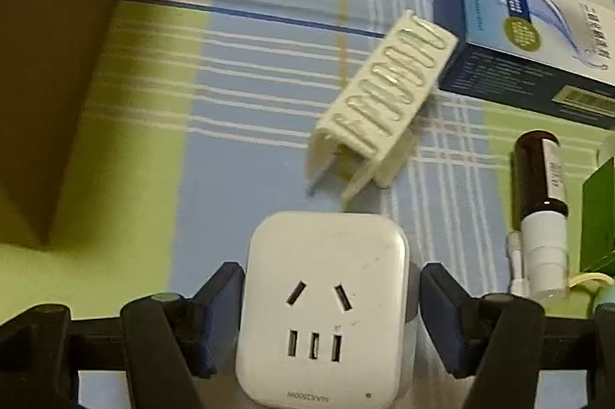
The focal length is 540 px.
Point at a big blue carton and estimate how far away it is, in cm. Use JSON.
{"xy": [540, 49], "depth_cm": 25.5}
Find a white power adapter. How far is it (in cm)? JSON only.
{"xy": [326, 343], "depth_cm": 12.8}
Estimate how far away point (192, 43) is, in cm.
24.9
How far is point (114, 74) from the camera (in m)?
0.229
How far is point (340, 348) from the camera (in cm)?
12.8
